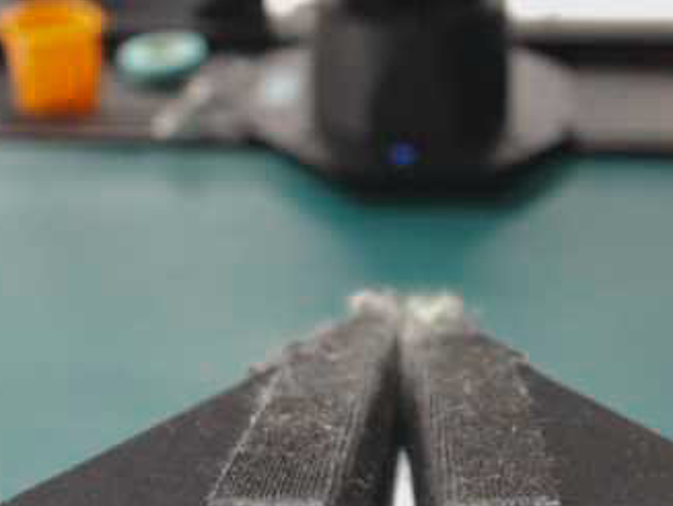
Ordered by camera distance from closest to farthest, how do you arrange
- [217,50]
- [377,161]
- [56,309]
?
[56,309]
[377,161]
[217,50]

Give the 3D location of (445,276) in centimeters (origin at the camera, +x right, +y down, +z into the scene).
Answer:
(5.9, 1.3, 71.9)

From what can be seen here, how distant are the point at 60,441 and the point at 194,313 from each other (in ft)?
0.375

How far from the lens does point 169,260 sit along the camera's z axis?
0.730 m

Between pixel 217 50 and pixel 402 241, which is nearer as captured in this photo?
pixel 402 241

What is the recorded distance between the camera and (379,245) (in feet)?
2.448

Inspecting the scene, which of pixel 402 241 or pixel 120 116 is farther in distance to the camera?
pixel 120 116

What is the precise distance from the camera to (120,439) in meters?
0.597

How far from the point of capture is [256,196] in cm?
79.4

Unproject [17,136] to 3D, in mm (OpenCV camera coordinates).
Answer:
(-200, -73, 855)

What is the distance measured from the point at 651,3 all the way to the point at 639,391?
54.0 centimetres

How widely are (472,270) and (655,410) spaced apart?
146mm

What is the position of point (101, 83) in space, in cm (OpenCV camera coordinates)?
(-16.0, -11.6, 93.1)

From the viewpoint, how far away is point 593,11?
1.067 meters

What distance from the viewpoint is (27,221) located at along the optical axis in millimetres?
764

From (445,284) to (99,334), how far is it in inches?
7.16

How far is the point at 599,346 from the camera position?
2.177 feet

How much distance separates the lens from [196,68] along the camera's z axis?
953 millimetres

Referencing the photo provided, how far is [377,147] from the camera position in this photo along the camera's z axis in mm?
821

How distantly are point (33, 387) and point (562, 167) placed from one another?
1.204 ft

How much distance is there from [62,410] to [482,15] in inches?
13.58

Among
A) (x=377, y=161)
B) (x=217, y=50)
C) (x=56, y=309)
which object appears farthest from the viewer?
(x=217, y=50)
